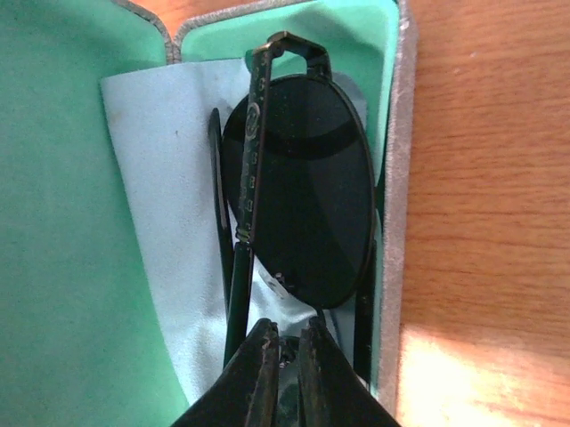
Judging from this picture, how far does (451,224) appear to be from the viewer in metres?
0.090

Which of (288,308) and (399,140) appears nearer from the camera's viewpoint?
(399,140)

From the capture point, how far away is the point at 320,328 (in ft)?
0.273

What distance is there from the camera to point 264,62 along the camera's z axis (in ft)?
0.264

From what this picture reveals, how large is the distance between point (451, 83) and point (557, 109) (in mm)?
23

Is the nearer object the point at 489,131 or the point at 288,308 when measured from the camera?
the point at 489,131

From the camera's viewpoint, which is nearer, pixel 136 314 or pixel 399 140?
pixel 399 140

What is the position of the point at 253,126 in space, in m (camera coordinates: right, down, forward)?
(-0.008, -0.021, 0.085)

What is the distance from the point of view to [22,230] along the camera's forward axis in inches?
2.95

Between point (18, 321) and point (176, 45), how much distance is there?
86 millimetres

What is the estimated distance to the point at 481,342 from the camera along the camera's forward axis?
0.091m

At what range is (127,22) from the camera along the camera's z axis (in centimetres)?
9.1

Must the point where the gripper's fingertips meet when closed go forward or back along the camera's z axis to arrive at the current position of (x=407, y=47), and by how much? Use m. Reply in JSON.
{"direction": "back", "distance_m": 0.018}

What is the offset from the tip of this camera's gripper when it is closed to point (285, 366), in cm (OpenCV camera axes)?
(-0.1, 1.7, 1.6)

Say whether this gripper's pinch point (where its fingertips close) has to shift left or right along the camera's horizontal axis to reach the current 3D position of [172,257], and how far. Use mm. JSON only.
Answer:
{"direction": "left", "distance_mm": 36}

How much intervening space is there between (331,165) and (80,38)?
0.222 feet

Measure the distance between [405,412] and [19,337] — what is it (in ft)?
0.345

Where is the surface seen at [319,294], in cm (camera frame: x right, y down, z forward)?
(1.0, 2.3, 9.8)

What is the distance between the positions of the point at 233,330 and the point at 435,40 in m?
0.088

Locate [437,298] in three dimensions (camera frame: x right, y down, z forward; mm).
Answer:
(42, 24, 94)

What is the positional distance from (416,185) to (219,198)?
0.056 m

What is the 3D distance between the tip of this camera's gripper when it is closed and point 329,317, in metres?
0.014

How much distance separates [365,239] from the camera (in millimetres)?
86

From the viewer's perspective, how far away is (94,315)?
0.093m

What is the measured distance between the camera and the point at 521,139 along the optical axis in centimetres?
7.9
